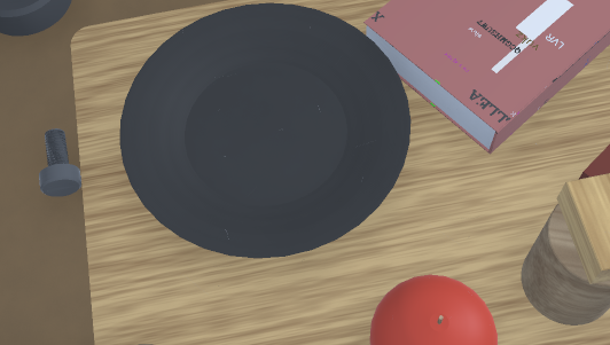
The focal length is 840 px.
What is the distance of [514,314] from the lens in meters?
0.593

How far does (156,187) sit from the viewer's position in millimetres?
625

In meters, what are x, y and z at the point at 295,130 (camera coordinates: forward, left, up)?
(0.657, 0.008, 0.033)

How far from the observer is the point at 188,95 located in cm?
67.1

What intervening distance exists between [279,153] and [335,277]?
10.7cm

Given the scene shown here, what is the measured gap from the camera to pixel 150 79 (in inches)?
26.15

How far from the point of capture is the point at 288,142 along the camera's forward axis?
65.2 cm

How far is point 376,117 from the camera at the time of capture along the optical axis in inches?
25.58

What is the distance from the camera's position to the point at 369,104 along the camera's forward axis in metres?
0.656

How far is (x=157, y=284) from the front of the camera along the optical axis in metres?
0.609

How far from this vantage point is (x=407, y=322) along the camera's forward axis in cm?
52.0

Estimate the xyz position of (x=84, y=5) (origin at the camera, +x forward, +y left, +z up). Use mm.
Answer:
(722, 192, 145)

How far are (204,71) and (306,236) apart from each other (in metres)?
0.169

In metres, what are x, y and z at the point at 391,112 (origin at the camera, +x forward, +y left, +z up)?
(0.646, -0.066, 0.046)

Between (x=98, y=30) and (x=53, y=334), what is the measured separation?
261 millimetres

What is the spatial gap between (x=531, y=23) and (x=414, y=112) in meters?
0.113
